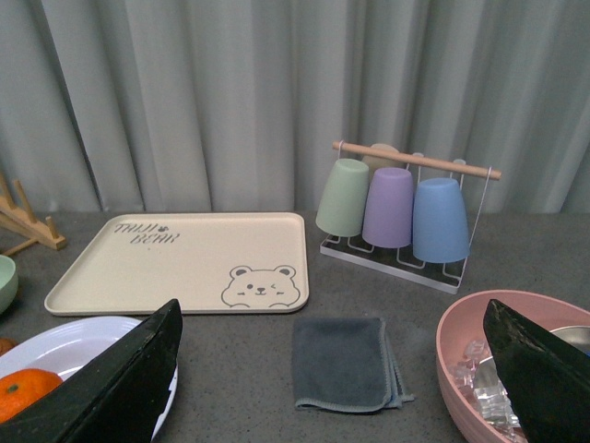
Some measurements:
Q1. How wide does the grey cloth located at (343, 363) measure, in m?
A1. 0.123 meters.

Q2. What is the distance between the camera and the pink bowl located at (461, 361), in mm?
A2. 402 millimeters.

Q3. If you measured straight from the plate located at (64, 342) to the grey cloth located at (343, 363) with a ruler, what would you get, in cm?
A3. 33.2 centimeters.

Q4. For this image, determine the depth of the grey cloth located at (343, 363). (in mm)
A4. 432 millimeters.

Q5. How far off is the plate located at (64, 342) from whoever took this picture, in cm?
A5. 43.4 centimeters.

